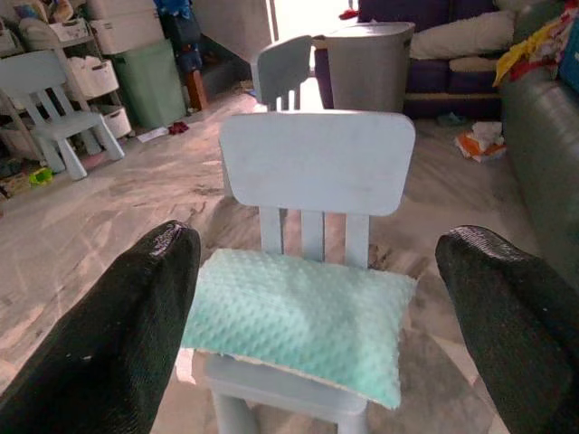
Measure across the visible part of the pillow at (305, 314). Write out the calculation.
Actual span ~ 20.6 cm
Endpoints: (291, 371), (319, 263)
Apparent span = sqrt((319 - 291)**2 + (371 - 263)**2) = 112 px
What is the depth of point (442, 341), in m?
0.95
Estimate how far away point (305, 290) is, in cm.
65.4
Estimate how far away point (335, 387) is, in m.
0.59
